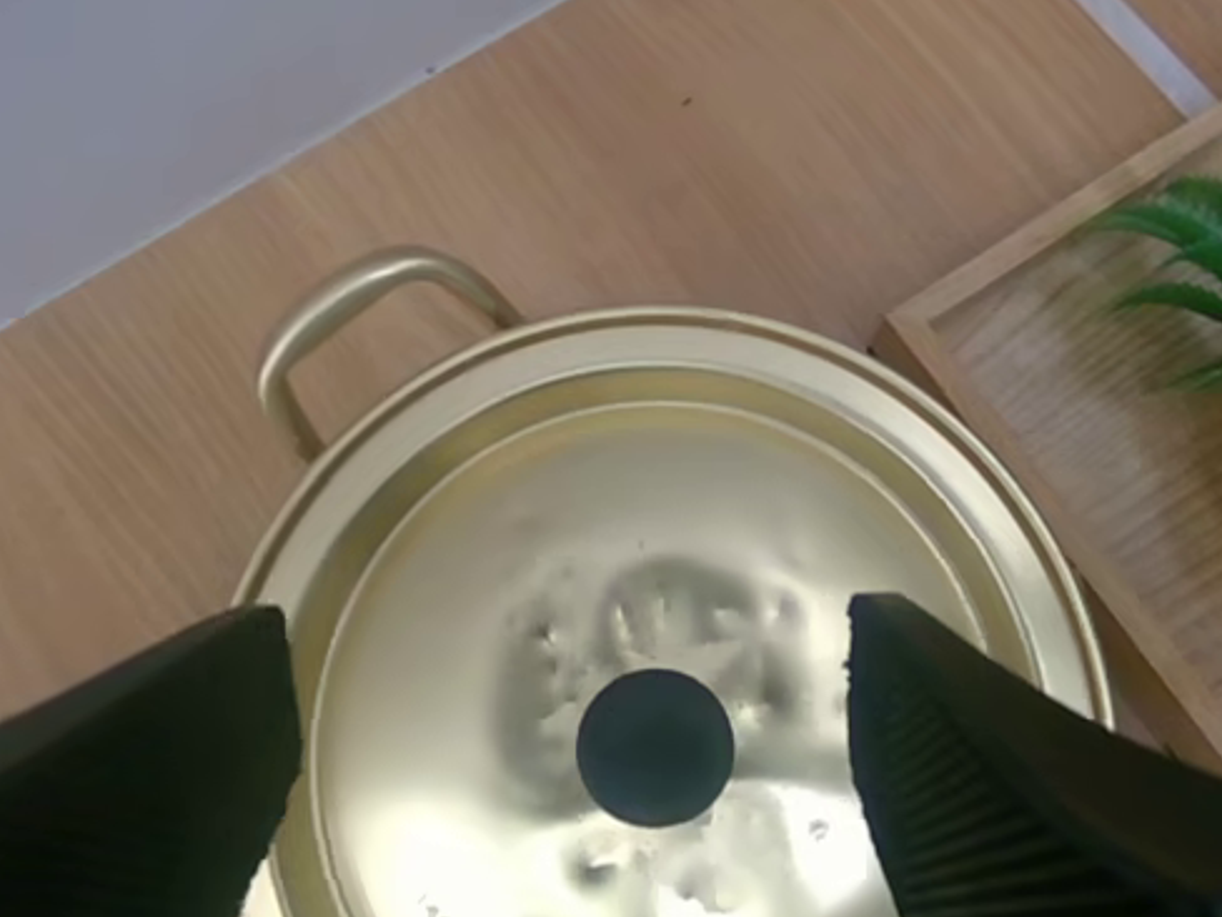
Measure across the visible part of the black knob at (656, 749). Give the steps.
True size ≈ 2.7 cm
Endpoints: (577, 749), (734, 749)
Size in the image = 734 − 577 = 157 px
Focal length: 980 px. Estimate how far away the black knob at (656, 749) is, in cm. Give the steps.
Depth = focal length × true size / size in the image = 980 × 2.7 / 157 = 16.9 cm
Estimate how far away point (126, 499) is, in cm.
27.1
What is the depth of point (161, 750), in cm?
8.9
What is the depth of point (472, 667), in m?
0.187
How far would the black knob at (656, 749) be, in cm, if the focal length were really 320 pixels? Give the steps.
Depth = focal length × true size / size in the image = 320 × 2.7 / 157 = 5.5 cm
